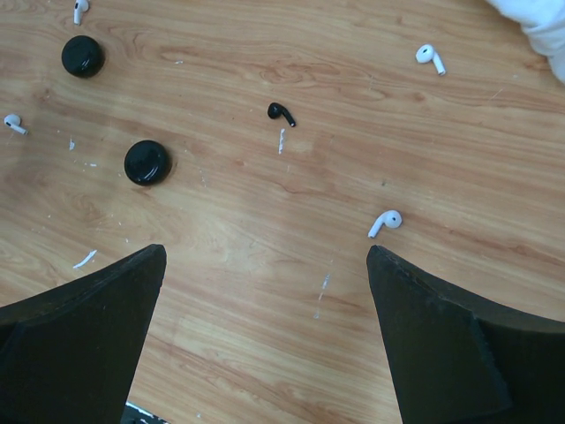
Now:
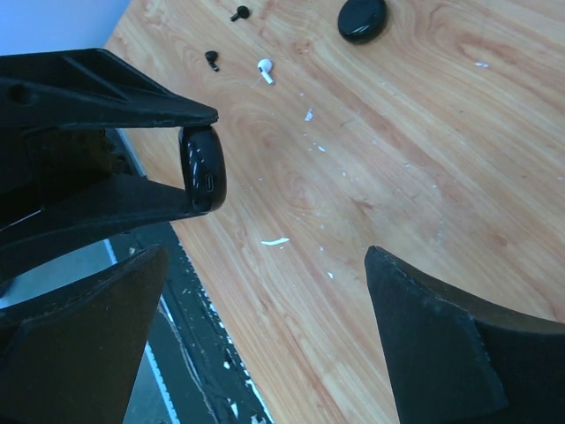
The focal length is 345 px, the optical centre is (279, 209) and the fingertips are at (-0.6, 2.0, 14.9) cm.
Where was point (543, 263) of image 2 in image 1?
[267, 163]
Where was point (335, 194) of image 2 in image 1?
[119, 193]
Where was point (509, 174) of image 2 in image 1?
[225, 121]
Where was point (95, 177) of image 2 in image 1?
out of view
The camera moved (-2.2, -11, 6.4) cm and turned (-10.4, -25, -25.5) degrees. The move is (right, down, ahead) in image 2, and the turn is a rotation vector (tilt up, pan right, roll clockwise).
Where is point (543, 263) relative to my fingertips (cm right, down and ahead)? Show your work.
In image 1: (267, 163)
Lens distortion: small
With the camera's turn undone = (267, 163) rotated by (10.4, 25, 25.5) degrees = (464, 126)
Shift in y = 126 − 263 = -137 px
Pixels from centre = 126 − 209 = -83 px
Depth = (focal length × move down − pixels from centre × move ahead) / shift = (345 × (-11) − (-83) × 6.4) / (-137) = (-3795 − (-531.2)) / (-137) = -3263.8 / (-137) = 23.8 cm
Right of the camera ≈ 18.4 cm
Down from the camera ≈ 3.8 cm
From the fingertips = (right, down, depth) − fingertips = (18.4, 3.8, 23.8) − (-0.6, 2.0, 14.9) = (19.0, 1.8, 8.9) cm
If I closed now, would that point be between the fingertips? no
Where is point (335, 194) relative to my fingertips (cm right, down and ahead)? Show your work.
In image 1: (119, 193)
Lens distortion: small
With the camera's turn undone = (119, 193) rotated by (10.4, 25, 25.5) degrees = (307, 102)
Shift in y = 102 − 194 = -92 px
Pixels from centre = 102 − 209 = -107 px
Depth = (focal length × move down − pixels from centre × move ahead) / shift = (345 × (-11) − (-107) × 6.4) / (-92) = (-3795 − (-684.8)) / (-92) = -3110.2 / (-92) = 33.8 cm
Right of the camera = (x − centre x) × depth / focal length = (335 − 279) × 33.8 / 345 = 5.5 cm
Down from the camera = (y − centre y) × depth / focal length = (194 − 209) × 33.8 / 345 = -1.5 cm
From the fingertips = (right, down, depth) − fingertips = (5.5, -1.5, 33.8) − (-0.6, 2.0, 14.9) = (6.1, -3.5, 18.9) cm
If I closed now, would that point be between the fingertips? no
